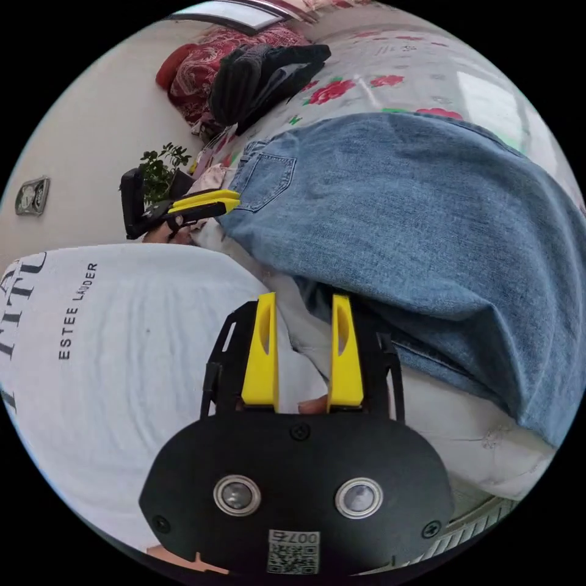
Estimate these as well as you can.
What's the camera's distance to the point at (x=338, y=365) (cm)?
7.1

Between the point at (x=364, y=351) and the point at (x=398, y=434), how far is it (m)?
0.042

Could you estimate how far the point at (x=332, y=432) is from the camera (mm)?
43

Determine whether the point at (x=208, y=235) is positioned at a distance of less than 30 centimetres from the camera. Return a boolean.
false

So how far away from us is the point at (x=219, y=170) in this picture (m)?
0.509

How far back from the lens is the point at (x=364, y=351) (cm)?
7.6

